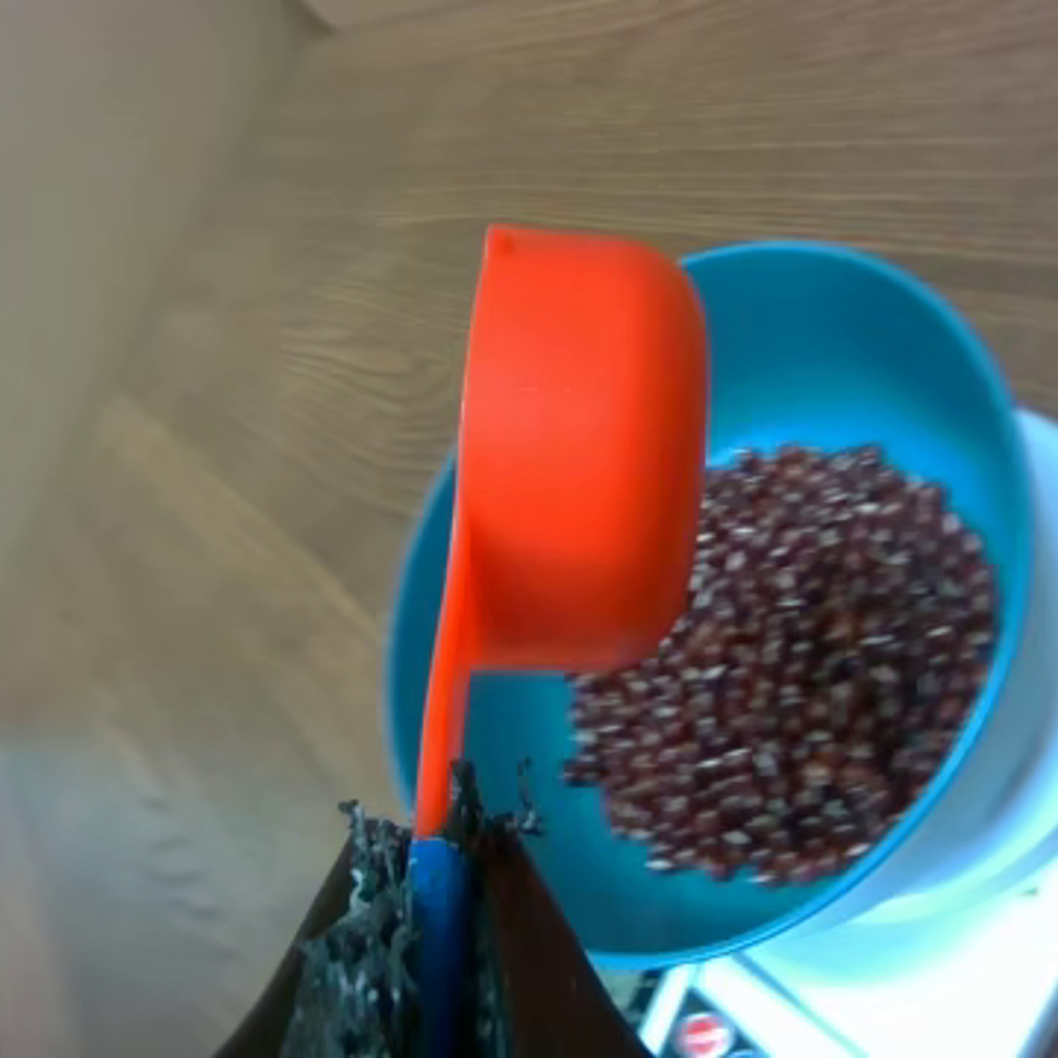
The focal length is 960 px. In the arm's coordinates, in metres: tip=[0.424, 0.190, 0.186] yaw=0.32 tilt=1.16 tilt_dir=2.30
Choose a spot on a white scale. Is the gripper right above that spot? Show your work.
White scale: at (944, 974)
Where the gripper would land: (1004, 1011)
Offset right in the image ~ -0.010 m
Offset up in the image ~ 0.009 m
Image right, in the arm's axes = (cos(yaw), sin(yaw)) = (cos(0.32), sin(0.32)) = (0.949, 0.315)
Image up, in the arm's axes = (-sin(yaw), cos(yaw)) = (-0.315, 0.949)
Move = offset right * image right + offset up * image up = -0.010 * (0.949, 0.315) + 0.009 * (-0.315, 0.949) = (-0.012, 0.005) m
Goal = tip + move = (0.424, 0.190) + (-0.012, 0.005) = (0.412, 0.195) m
Distance to move = sqrt((-0.012)**2 + 0.005**2) = 0.013 m
Lined up (within 0.02 m)? 0.013 < 0.02, so yes
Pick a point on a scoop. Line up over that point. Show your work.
Scoop: at (583, 365)
Where the gripper would land: (1004, 1011)
Offset right in the image ~ 0.019 m (measured in the arm's xy plane; from this camera angle, the point appears left of the landing spot)
Offset up in the image ~ 0.056 m
Image right, in the arm's axes = (cos(yaw), sin(yaw)) = (cos(0.32), sin(0.32)) = (0.949, 0.315)
Image up, in the arm's axes = (-sin(yaw), cos(yaw)) = (-0.315, 0.949)
Move = offset right * image right + offset up * image up = 0.019 * (0.949, 0.315) + 0.056 * (-0.315, 0.949) = (0.000, 0.059) m
Goal = tip + move = (0.424, 0.190) + (0.000, 0.059) = (0.424, 0.249) m
Distance to move = sqrt(0.000**2 + 0.059**2) = 0.059 m
Already lined up (within 0.02 m)? 0.059 >= 0.02, so no
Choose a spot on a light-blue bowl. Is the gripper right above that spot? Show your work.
Light-blue bowl: at (853, 365)
Where the gripper would land: (1004, 1011)
Offset right in the image ~ 0.017 m (measured in the arm's xy plane; from this camera angle, the point appears left of the landing spot)
Offset up in the image ~ 0.143 m
Image right, in the arm's axes = (cos(yaw), sin(yaw)) = (cos(0.32), sin(0.32)) = (0.949, 0.315)
Image up, in the arm's axes = (-sin(yaw), cos(yaw)) = (-0.315, 0.949)
Move = offset right * image right + offset up * image up = 0.017 * (0.949, 0.315) + 0.143 * (-0.315, 0.949) = (-0.029, 0.141) m
Goal = tip + move = (0.424, 0.190) + (-0.029, 0.141) = (0.395, 0.331) m
Distance to move = sqrt((-0.029)**2 + 0.141**2) = 0.144 m
Lined up (within 0.02 m)? 0.144 >= 0.02, so no
